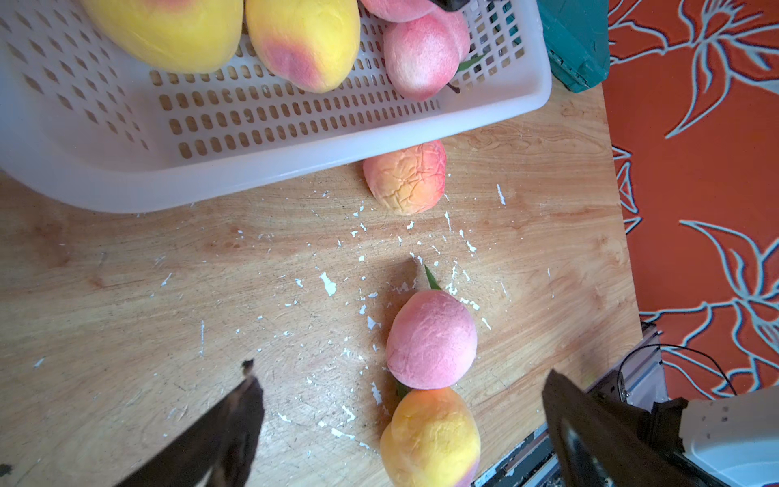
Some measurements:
**Question:** Which should a helper touch first if told to work through the objects from right to left in this photo, the orange-pink peach at 404,175 or the yellow peach at 182,36?
**Answer:** The orange-pink peach

**Question:** If a function returns true when its first argument is farther from the camera, does `check(the orange-pink peach at 404,175, the yellow peach at 182,36)` return true?
**Answer:** Yes

**Question:** Which wording, closer to or farther from, turns 'the orange-pink peach at 404,175 is ___ the lens than the yellow peach at 182,36' into a correct statement?
**Answer:** Farther from

**Question:** If the yellow peach at 182,36 were turned to face the orange-pink peach at 404,175, would it be facing to the left or right in the photo?
**Answer:** Right

